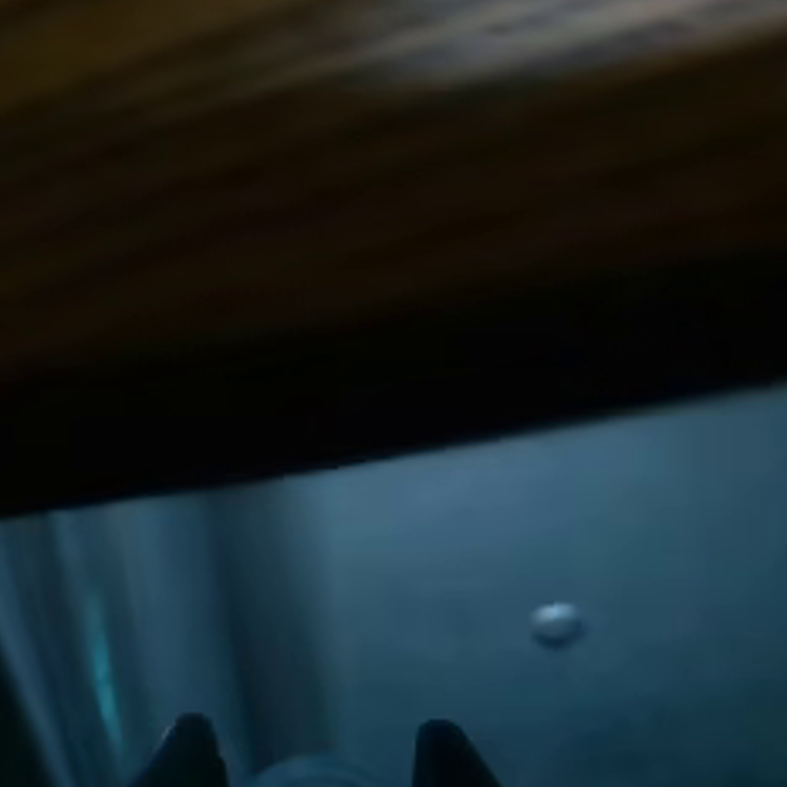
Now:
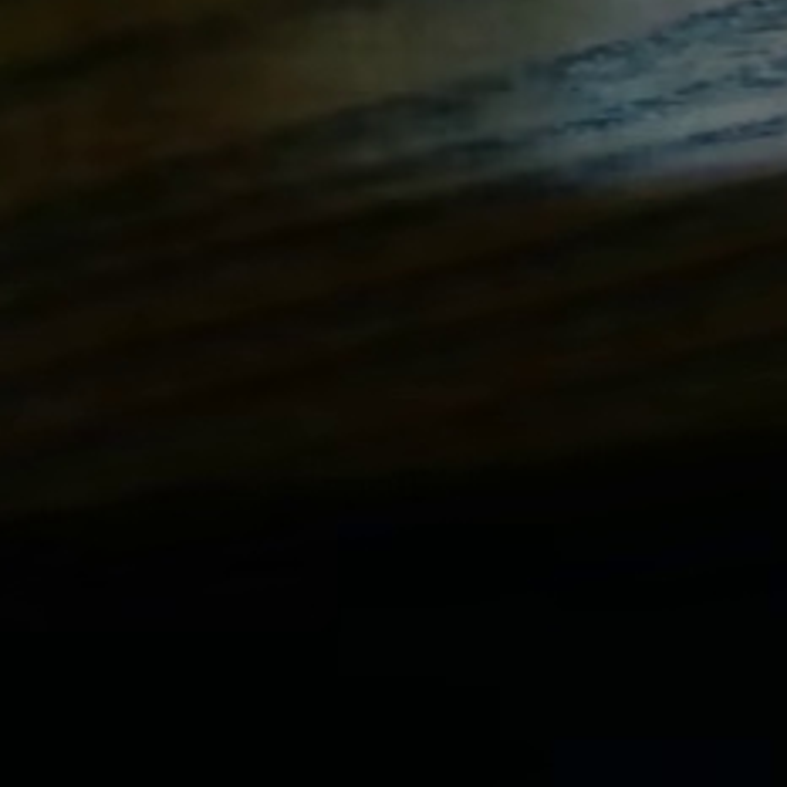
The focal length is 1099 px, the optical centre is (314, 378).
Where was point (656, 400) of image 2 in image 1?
[499, 239]
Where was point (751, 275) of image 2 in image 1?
[553, 134]
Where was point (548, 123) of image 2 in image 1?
[380, 24]
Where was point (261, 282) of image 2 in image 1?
[188, 154]
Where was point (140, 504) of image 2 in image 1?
[117, 339]
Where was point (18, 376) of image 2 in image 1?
[22, 236]
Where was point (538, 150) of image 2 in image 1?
[376, 44]
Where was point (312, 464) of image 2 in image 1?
[242, 301]
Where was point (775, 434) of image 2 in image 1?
[598, 265]
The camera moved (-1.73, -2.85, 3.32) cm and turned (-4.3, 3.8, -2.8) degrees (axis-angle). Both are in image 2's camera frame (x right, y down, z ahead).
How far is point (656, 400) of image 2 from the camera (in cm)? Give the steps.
Same point in image 1: (499, 239)
Lens distortion: small
With the camera's turn undone = (499, 239) rotated by (4.3, -3.8, 2.8) degrees = (435, 163)
Disparity in y = 163 - 400 = -237 px
Pixels from centre = 163 - 378 = -215 px
Depth = (focal length * move down - pixels from centre * move ahead) / disparity = (1099 * (-2.85) - (-215) * 3.32) / (-237) = (-3132.15 - (-713.8)) / (-237) = -2418.35 / (-237) = 10.2 cm
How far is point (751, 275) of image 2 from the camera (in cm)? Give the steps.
Same point in image 1: (553, 134)
Lens distortion: small
With the camera's turn undone = (553, 134) rotated by (4.3, -3.8, 2.8) degrees = (495, 60)
Disparity in x = 495 - 751 = -256 px
Pixels from centre = 495 - 314 = 181 px
Depth = (focal length * move right - pixels from centre * move ahead) / disparity = (1099 * (-1.73) - 181 * 3.32) / (-256) = (-1901.27 - 600.92) / (-256) = -2502.19 / (-256) = 9.8 cm
